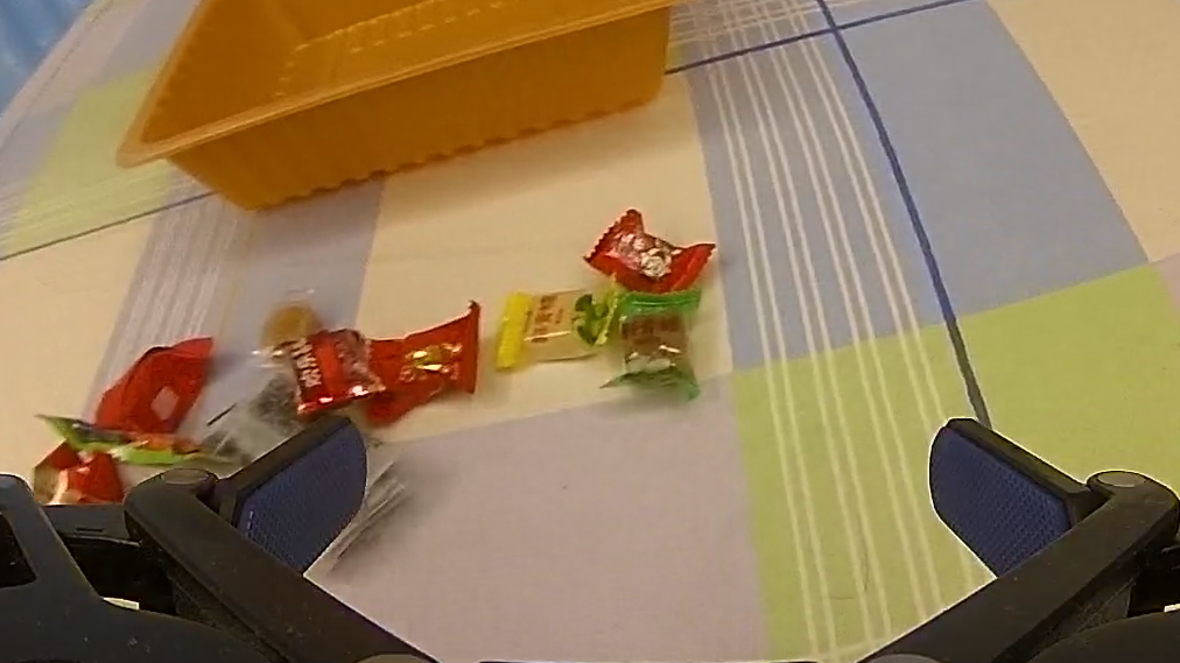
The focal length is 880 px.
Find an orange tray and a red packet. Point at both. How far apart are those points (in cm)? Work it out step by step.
Orange tray: pixel (504, 1), depth ≈ 48.7 cm
Red packet: pixel (626, 254), depth ≈ 30.6 cm
Gap in the image plane ≈ 15.7 cm
Depth gap = 48.7 − 30.6 = 18.1 cm
Distance = √(gap in the image plane² + depth gap²) = √(15.7² + 18.1²) = 24.0 cm
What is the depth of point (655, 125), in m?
0.38
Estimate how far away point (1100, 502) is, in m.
0.09
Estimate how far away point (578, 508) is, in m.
0.26
